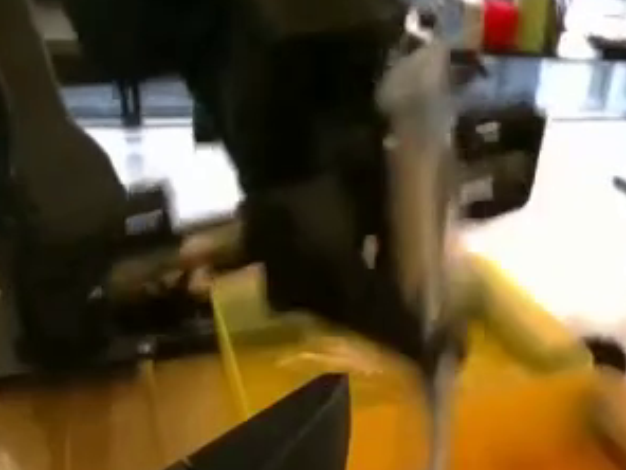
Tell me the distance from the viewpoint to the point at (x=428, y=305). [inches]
8.3
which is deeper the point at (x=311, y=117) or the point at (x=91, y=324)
point at (x=91, y=324)
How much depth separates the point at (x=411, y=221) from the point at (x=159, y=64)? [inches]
4.9
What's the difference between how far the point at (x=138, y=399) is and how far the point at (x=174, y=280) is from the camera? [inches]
10.9
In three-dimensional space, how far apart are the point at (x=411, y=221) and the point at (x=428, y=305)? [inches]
1.1
